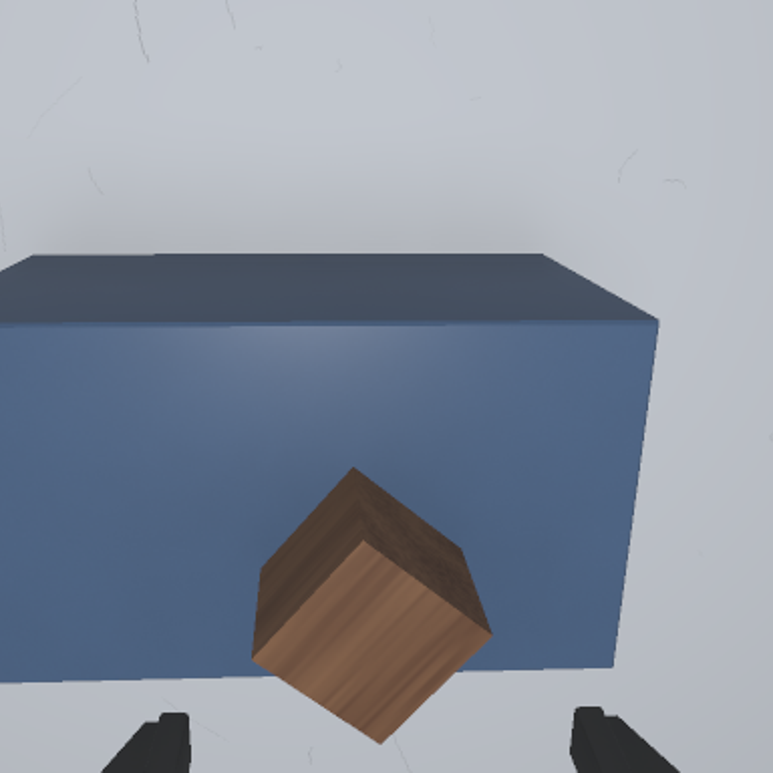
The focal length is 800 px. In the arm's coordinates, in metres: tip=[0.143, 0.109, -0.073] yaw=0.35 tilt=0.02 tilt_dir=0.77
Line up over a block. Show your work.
Block: at (367, 608)
Where the gripper would land: (376, 686)
Offset right in the picture: about -0.002 m
Offset up in the picture: about 0.018 m
Picture right, in the arm's axes = (cos(yaw), sin(yaw)) = (cos(0.35), sin(0.35)) = (0.939, 0.343)
Picture up, in the arm's axes = (-sin(yaw), cos(yaw)) = (-0.343, 0.939)
Move = offset right * picture right + offset up * picture up = -0.002 * (0.939, 0.343) + 0.018 * (-0.343, 0.939) = (-0.008, 0.016) m
Target = tip + move = (0.143, 0.109) + (-0.008, 0.016) = (0.135, 0.125) m
Distance to move = sqrt((-0.008)^2 + 0.016^2) = 0.018 m
Lined up to begin with (within 0.02 m)? 0.018 < 0.02, so yes
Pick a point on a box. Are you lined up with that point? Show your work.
Box: at (232, 427)
Where the gripper would land: (376, 686)
Offset right in the picture: about -0.029 m
Offset up in the picture: about 0.041 m
Picture right, in the arm's axes = (cos(yaw), sin(yaw)) = (cos(0.35), sin(0.35)) = (0.939, 0.343)
Picture up, in the arm's axes = (-sin(yaw), cos(yaw)) = (-0.343, 0.939)
Move = offset right * picture right + offset up * picture up = -0.029 * (0.939, 0.343) + 0.041 * (-0.343, 0.939) = (-0.041, 0.029) m
Target = tip + move = (0.143, 0.109) + (-0.041, 0.029) = (0.102, 0.138) m
Distance to move = sqrt((-0.041)^2 + 0.029^2) = 0.050 m
Lined up (within 0.02 m)? 0.050 >= 0.02, so no
